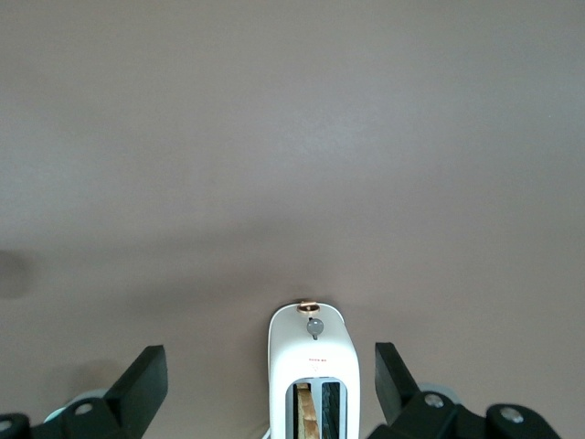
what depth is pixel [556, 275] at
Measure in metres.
Around 0.65 m
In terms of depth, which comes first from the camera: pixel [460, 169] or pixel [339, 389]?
Pixel [339, 389]
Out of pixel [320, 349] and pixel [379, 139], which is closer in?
Pixel [320, 349]
